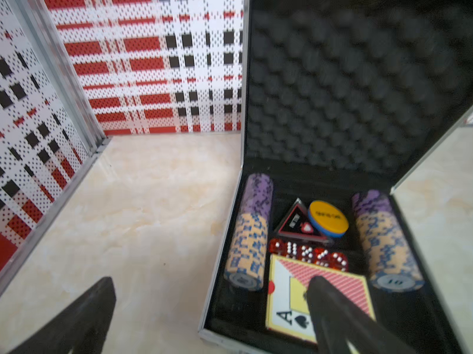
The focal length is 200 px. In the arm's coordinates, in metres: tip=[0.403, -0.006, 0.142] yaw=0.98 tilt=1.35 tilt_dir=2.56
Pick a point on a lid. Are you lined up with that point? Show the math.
Lid: at (364, 80)
Where the gripper would land, going straight down: below the picture
Gap right in the picture ≈ 0.158 m
Gap up in the picture ≈ 0.167 m
Picture right, in the arm's axes = (cos(yaw), sin(yaw)) = (cos(0.98), sin(0.98)) = (0.557, 0.830)
Picture up, in the arm's axes = (-sin(yaw), cos(yaw)) = (-0.830, 0.557)
Move = gap right × picture right + gap up × picture up = 0.158 × (0.557, 0.830) + 0.167 × (-0.830, 0.557) = (-0.051, 0.224) m
Goal = tip + move = (0.403, -0.006) + (-0.051, 0.224) = (0.352, 0.218) m
Length of the move = √((-0.051)² + 0.224²) = 0.230 m
Lined up (within 0.02 m)? 0.230 ≥ 0.02, so no
